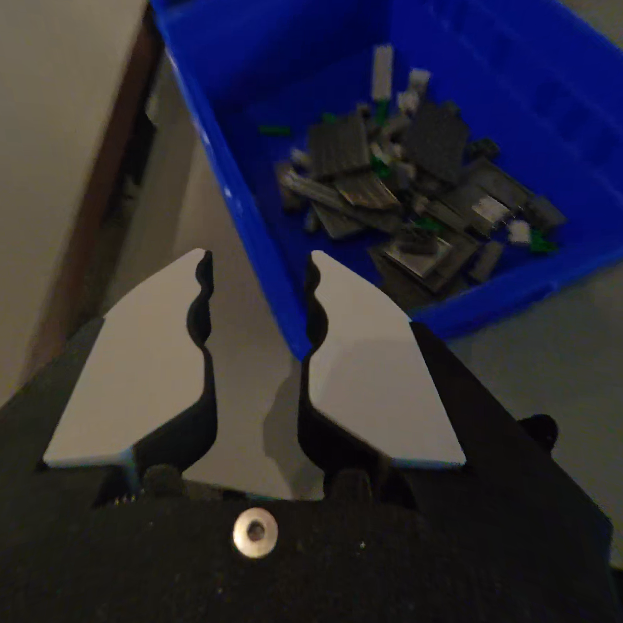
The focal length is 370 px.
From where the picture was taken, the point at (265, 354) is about 28.4 cm away.
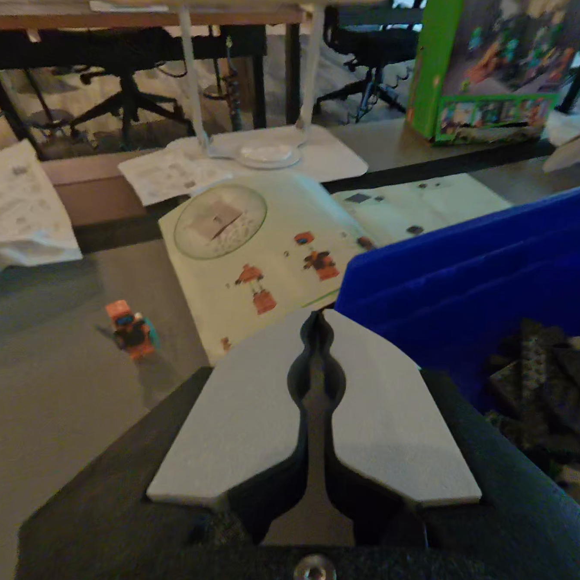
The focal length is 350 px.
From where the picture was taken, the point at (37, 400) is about 22.8 cm away.
